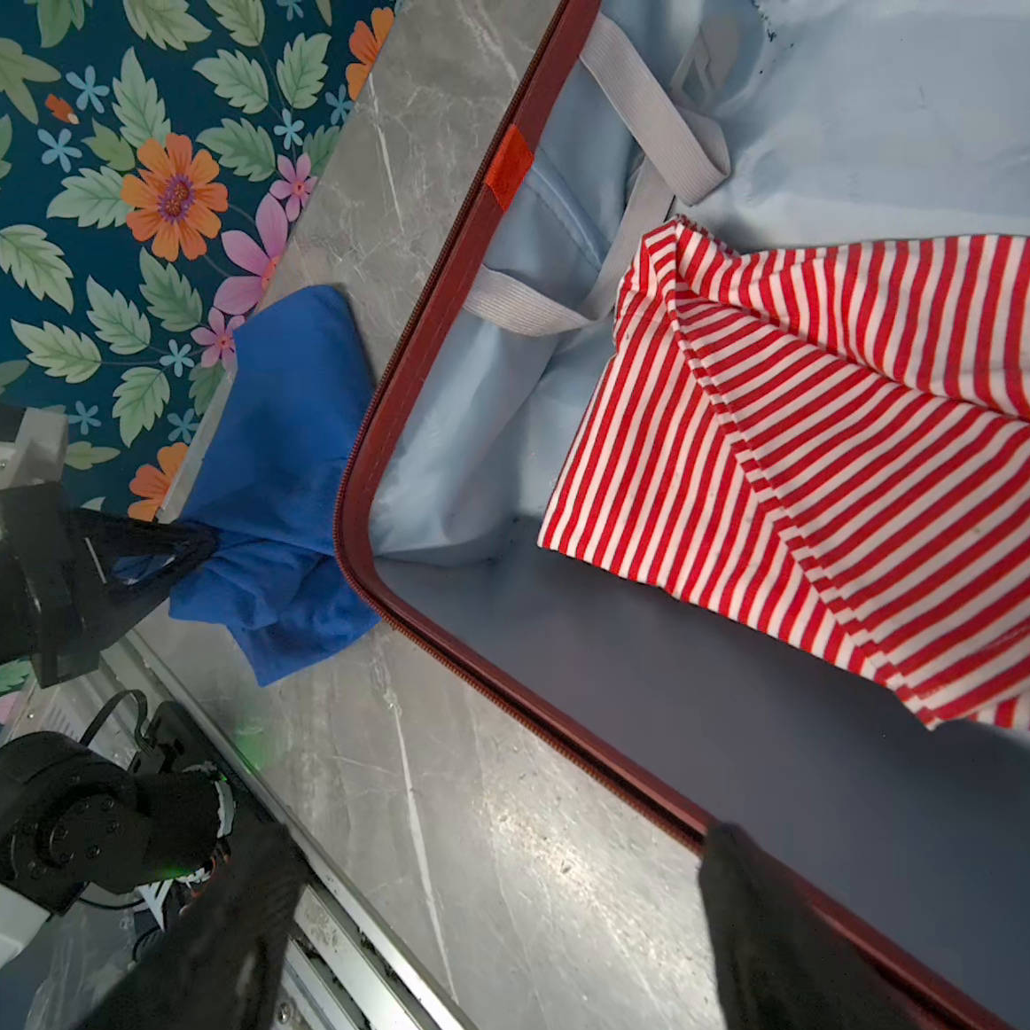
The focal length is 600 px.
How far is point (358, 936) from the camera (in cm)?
35.9
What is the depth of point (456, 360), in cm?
30.6
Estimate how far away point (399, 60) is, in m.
0.56
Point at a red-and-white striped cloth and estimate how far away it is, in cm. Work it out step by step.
Location: (952, 456)
Edges: (921, 241), (921, 719)
Apparent size = 719 - 241 = 478 px
Physical size ≈ 19.1 cm
Depth = focal length · physical size / apparent size = 600 · 19.1 / 478 = 24.0 cm
